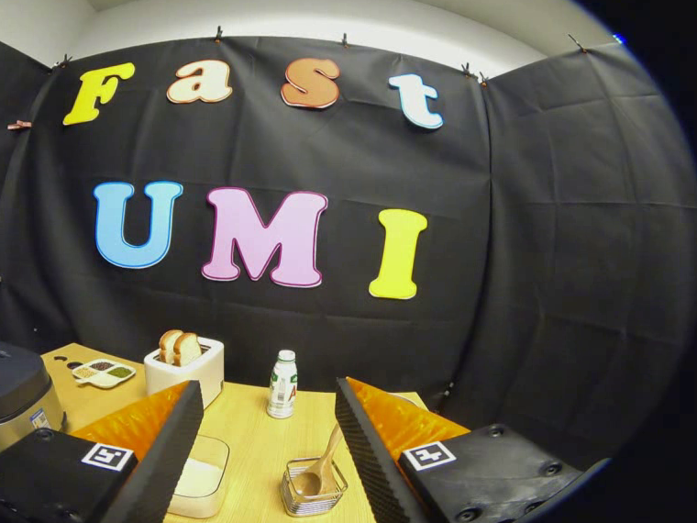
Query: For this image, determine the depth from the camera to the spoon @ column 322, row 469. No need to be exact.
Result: 35 cm.
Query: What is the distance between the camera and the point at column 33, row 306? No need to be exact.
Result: 57 cm.
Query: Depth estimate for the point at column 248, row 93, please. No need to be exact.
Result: 81 cm.
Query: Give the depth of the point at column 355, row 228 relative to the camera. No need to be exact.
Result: 91 cm.
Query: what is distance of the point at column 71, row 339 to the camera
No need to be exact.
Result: 65 cm.
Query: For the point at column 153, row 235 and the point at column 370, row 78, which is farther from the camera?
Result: The point at column 370, row 78.
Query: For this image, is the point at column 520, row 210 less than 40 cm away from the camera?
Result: No.
